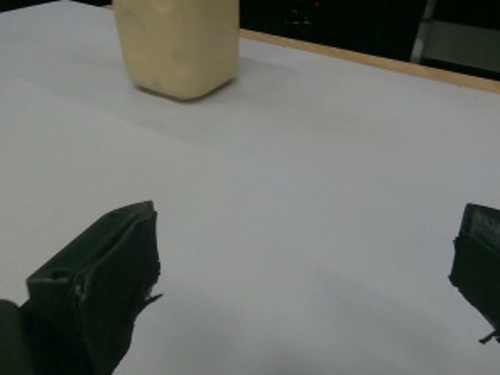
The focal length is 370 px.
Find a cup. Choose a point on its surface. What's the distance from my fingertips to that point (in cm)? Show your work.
Where the fingertips would meet: pixel (296, 230), depth ≈ 11.2 cm
Cup: pixel (176, 48), depth ≈ 28.1 cm
Ahead = object depth − fingertip depth = 28.1 − 11.2 = 16.9 cm
Right of the fingertips ≈ -7.9 cm
Down from the fingertips ≈ -12.8 cm
Total distance = √(ahead² + right² + down²) = √(16.9² + (-7.9)² + (-12.8)²) = 22.6 cm
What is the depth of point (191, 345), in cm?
14.9
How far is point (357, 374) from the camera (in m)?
0.143
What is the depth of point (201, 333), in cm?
15.3
